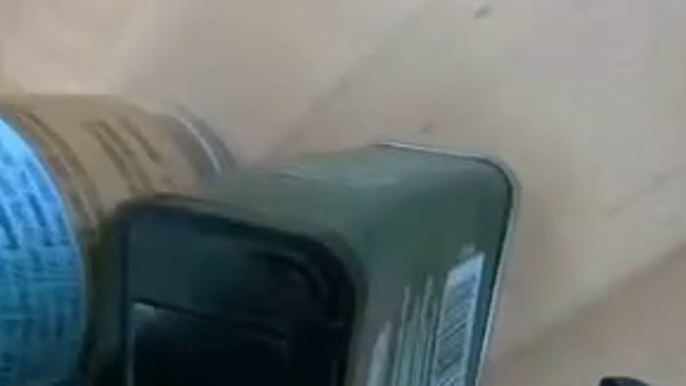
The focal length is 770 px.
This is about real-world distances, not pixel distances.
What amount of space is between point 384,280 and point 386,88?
7.8cm

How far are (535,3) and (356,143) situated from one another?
0.043 metres

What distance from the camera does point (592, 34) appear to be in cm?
14.4

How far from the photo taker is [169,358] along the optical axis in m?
0.085

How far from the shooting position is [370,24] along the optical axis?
0.161 meters

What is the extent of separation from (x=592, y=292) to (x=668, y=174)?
0.025 m

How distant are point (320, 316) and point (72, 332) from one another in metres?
0.057

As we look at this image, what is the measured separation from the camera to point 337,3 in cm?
16.3

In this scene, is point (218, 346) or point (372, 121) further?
point (372, 121)

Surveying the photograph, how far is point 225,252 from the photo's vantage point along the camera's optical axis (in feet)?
0.269

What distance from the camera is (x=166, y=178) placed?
15.0 centimetres

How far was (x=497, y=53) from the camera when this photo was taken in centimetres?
15.1

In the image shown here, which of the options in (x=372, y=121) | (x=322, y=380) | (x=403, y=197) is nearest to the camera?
(x=322, y=380)

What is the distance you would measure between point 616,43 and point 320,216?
0.080 metres

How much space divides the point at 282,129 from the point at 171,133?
0.024 m

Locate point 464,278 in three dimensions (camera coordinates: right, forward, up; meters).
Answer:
(0.020, 0.131, -0.015)

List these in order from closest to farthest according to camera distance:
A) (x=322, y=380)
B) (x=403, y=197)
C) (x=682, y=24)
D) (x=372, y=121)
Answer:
(x=322, y=380) → (x=403, y=197) → (x=682, y=24) → (x=372, y=121)

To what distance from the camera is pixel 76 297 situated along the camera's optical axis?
0.391ft

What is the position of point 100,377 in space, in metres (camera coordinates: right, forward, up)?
(-0.031, 0.092, -0.023)

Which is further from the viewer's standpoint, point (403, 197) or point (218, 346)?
point (403, 197)

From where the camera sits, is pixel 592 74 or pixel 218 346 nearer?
pixel 218 346

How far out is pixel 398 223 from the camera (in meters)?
0.098

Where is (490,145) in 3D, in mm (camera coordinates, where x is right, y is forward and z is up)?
(28, 153, 9)
